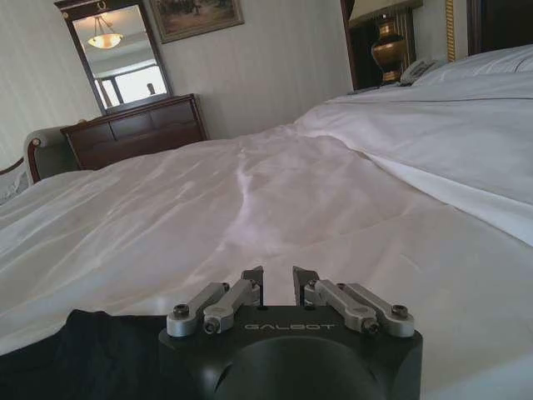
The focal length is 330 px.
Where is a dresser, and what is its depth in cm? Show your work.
Location: (169, 124)
Edges: (72, 150), (200, 115)
Apparent size = √((200 − 72)² + (150 − 115)²) = 133 px
Physical size ≈ 111.7 cm
Distance from the camera = focal length × physical size ÷ apparent size = 330 × 111.7 ÷ 133 = 277.2 cm
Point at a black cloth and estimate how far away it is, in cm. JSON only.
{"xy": [101, 357], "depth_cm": 24.5}
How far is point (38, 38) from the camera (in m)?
2.865
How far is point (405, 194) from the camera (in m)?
0.407
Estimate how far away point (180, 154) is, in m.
1.213
